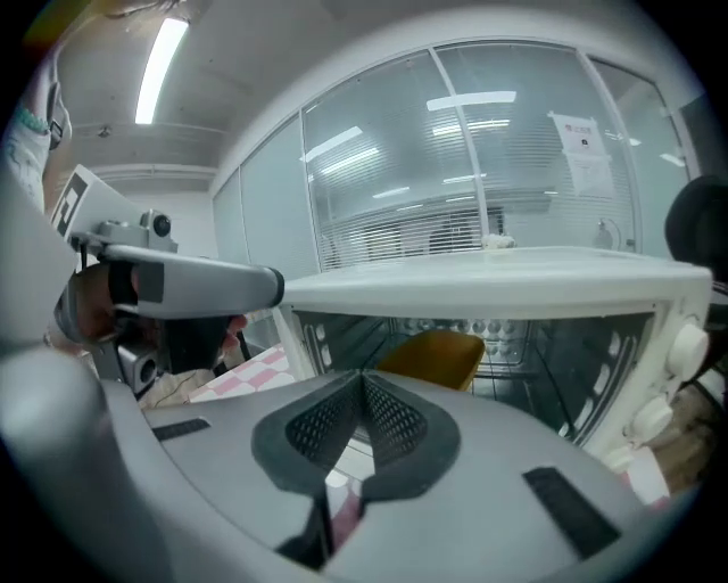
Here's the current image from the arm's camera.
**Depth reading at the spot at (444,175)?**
73.5 centimeters

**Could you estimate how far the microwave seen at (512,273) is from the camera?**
7.6 centimeters

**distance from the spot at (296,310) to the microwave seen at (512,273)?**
18.4 centimeters

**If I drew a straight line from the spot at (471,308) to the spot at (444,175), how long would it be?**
93.5 centimeters

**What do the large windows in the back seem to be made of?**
They seem to be made of glass panes set in pale frames.

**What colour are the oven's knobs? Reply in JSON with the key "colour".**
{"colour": "white"}

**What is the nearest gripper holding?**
The nearest gripper doesn't appear to be holding anything.

